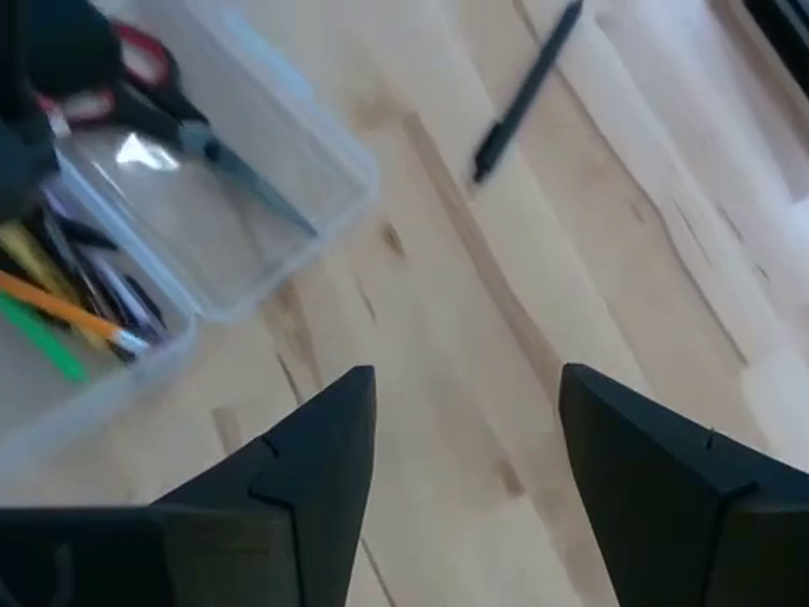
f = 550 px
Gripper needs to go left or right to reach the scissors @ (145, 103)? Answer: Left
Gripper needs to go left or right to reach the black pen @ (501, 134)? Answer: Right
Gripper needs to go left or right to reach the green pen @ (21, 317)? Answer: Left
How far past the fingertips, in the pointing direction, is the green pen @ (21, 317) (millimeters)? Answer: 156 millimeters
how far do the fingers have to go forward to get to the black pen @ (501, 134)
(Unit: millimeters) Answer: 245 millimeters
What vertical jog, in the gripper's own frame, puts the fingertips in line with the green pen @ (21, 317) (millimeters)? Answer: 46 millimeters down
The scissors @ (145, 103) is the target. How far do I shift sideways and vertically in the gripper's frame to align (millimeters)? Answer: 175 millimeters left, then 54 millimeters up
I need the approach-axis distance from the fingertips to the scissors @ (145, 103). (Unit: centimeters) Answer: 23.8 centimeters
